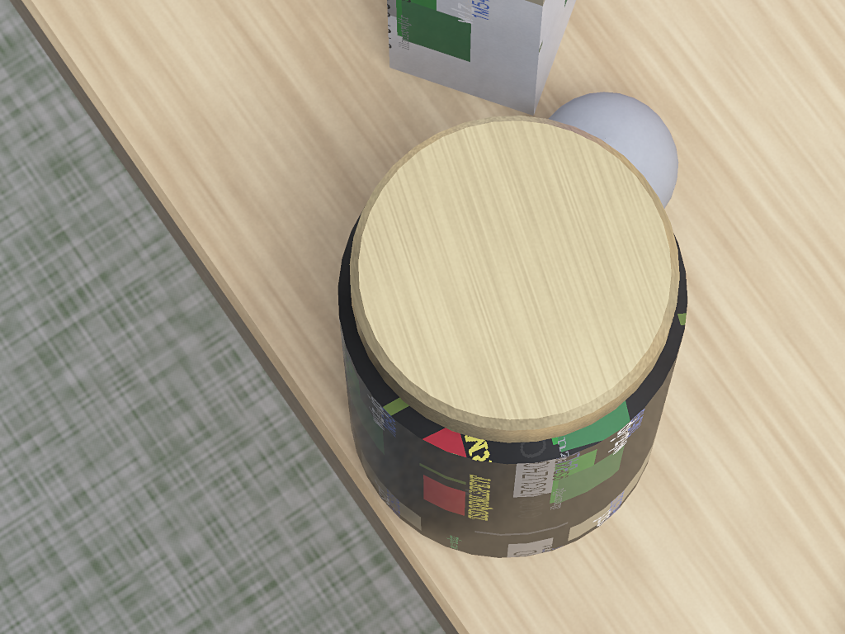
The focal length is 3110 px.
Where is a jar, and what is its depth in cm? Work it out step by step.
Pixel: (509, 333)
Edges: (338, 290), (670, 380)
Size in the image = sqrt((670 - 338)^2 + (380 - 290)^2) = 344 px
Actual size ≈ 7.9 cm
Distance = focal length * actual size / size in the image = 3110 * 7.9 / 344 = 71.4 cm
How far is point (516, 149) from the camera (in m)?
0.706
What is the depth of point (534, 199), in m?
0.702
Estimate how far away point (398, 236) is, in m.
0.700
